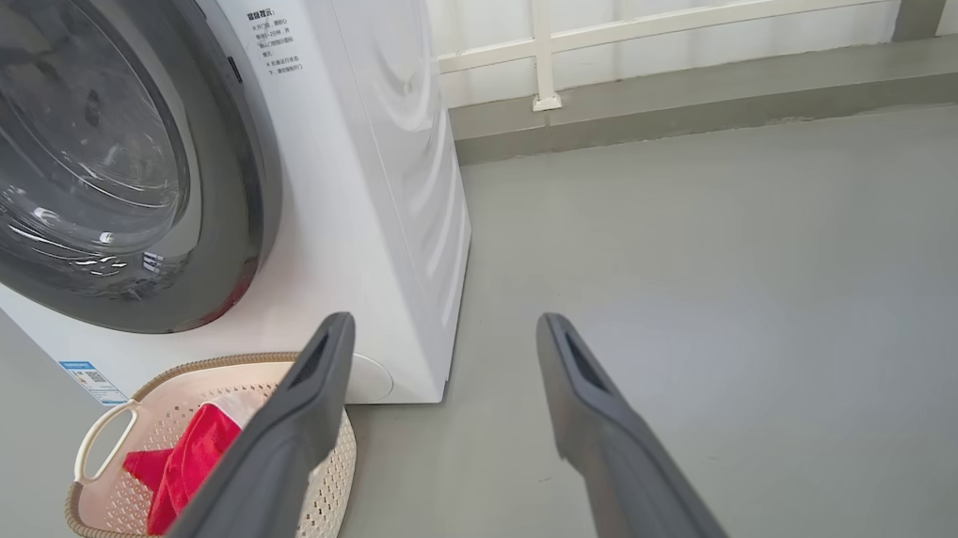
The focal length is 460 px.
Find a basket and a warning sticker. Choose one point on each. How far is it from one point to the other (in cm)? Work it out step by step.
Basket: at (106, 509), depth ≈ 54.1 cm
Warning sticker: at (81, 371), depth ≈ 74.5 cm
Difference in the image plane ≈ 22.6 cm
Depth difference = 74.5 - 54.1 = 20.4 cm
Straight-line distance = √(difference in the image plane² + depth difference²) = √(22.6² + 20.4²) = 30.4 cm
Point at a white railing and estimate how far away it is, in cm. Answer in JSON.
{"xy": [642, 27], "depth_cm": 116.6}
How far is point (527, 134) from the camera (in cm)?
123.4
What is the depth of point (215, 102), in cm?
36.5
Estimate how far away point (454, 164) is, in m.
0.88
